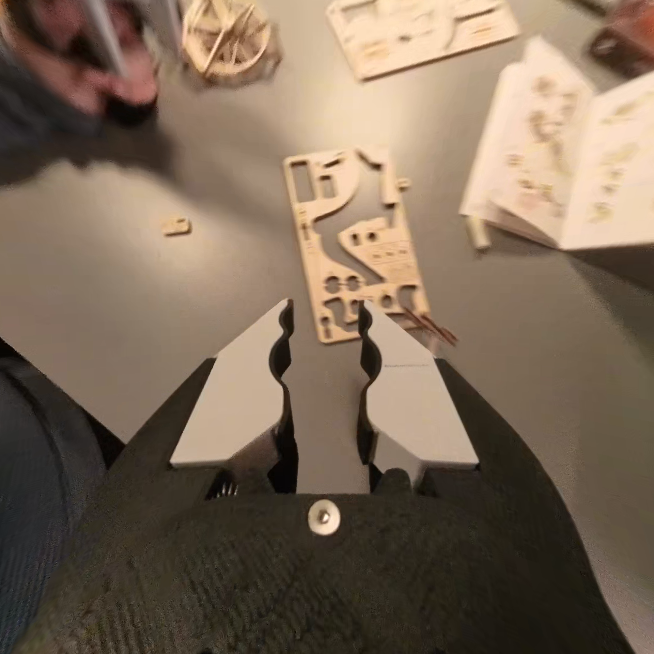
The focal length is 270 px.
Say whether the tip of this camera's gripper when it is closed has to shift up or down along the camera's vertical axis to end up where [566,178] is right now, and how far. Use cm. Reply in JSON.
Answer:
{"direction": "up", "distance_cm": 11.5}

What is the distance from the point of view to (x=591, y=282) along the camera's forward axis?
0.759ft

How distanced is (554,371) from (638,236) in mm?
113

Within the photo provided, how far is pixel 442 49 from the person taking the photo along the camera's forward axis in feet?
0.866

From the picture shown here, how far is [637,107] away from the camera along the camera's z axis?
231 mm

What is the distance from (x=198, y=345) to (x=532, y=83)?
0.351m

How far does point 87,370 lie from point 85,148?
194 millimetres

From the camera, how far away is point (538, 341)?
222mm

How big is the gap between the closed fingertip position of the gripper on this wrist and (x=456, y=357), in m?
0.128

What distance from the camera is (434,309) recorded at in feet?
0.735

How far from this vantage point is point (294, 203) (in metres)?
0.232

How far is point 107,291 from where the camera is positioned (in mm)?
219

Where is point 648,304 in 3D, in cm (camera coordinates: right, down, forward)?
(26.8, -1.9, 22.9)

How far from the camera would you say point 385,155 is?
245mm

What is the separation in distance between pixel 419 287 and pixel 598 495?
203 mm

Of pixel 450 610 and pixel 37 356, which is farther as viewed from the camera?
pixel 37 356

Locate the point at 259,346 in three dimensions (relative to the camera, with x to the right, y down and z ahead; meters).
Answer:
(-0.025, 0.007, 0.100)

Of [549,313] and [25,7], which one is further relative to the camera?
[549,313]

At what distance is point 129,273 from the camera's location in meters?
0.221

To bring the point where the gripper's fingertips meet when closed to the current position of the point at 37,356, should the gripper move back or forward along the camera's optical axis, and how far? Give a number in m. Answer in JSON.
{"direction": "forward", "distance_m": 0.055}

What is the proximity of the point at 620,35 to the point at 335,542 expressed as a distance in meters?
0.449

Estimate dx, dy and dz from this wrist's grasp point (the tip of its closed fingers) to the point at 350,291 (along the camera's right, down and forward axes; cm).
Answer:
(1.9, -1.6, 7.0)

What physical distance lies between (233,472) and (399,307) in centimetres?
18.4

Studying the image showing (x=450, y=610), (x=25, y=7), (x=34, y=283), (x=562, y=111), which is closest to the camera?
(x=450, y=610)

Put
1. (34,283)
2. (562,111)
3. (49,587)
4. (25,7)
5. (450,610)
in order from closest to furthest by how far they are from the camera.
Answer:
(450,610) < (25,7) < (49,587) < (34,283) < (562,111)

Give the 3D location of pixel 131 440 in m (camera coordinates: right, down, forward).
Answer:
(-0.048, 0.028, 0.068)

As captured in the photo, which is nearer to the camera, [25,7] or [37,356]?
[25,7]
